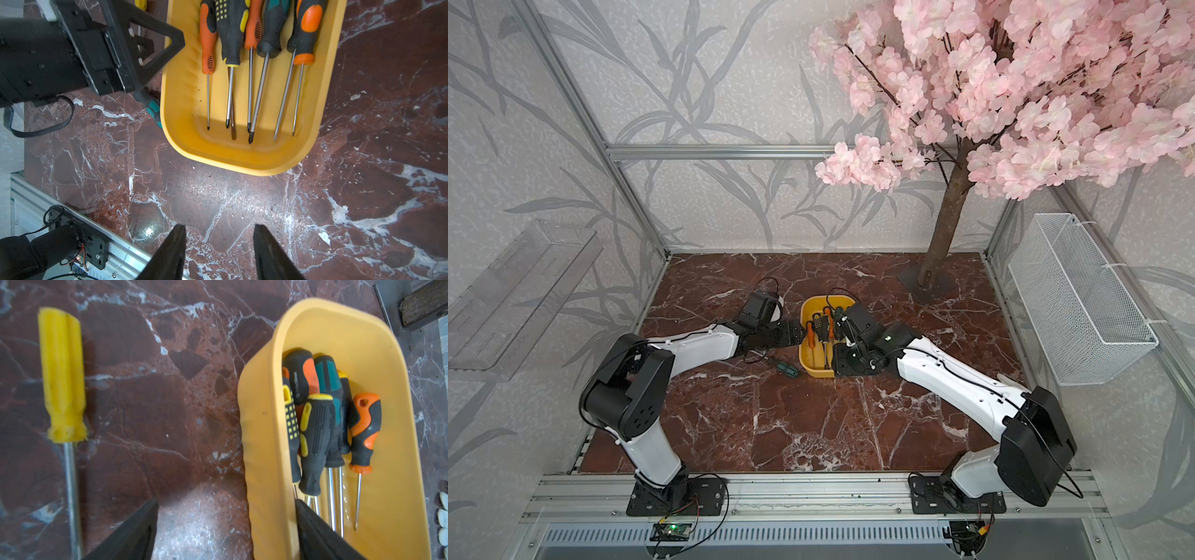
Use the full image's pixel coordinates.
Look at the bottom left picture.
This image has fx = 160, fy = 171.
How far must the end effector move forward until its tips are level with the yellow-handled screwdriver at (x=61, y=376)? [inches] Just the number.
0.9
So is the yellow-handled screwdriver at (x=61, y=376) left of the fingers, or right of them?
left
